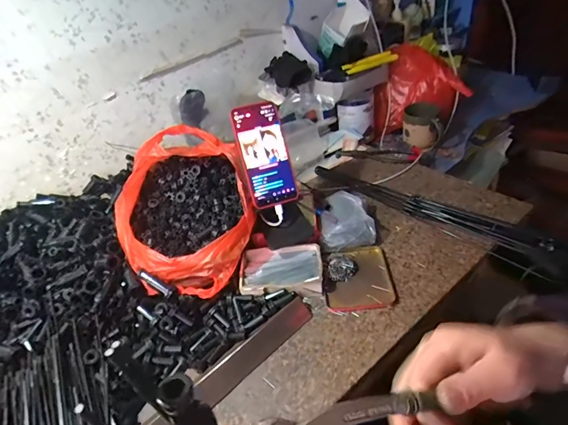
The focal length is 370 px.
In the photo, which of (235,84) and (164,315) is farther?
(235,84)

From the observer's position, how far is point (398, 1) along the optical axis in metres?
1.093

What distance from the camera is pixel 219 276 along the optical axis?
56.0cm

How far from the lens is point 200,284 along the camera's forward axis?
0.587 metres

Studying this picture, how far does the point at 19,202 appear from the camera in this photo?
0.728 metres

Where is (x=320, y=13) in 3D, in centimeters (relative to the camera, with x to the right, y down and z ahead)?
(10.1, -54.4, 101.0)

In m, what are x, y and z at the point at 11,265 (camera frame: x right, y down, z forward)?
(-0.482, 0.093, 0.656)

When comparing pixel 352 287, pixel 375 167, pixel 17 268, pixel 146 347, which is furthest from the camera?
pixel 375 167

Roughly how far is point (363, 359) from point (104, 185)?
623mm

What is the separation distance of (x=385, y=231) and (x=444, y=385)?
1.455 ft

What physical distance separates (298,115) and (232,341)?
1.934 ft

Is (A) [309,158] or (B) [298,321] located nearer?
(B) [298,321]

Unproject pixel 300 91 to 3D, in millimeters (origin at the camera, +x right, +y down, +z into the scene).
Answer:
(39, -293, 893)

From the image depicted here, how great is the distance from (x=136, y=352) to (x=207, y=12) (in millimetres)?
693

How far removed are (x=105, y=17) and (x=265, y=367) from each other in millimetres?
683

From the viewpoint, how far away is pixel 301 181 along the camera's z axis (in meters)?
0.818

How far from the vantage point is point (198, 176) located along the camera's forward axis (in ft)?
2.120

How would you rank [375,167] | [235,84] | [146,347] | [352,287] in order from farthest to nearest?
[235,84] > [375,167] > [352,287] > [146,347]

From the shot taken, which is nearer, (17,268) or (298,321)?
(298,321)

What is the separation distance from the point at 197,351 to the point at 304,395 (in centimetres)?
16.2

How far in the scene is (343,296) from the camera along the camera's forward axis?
56.7 centimetres

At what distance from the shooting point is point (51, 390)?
0.462 meters

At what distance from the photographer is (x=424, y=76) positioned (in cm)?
93.2
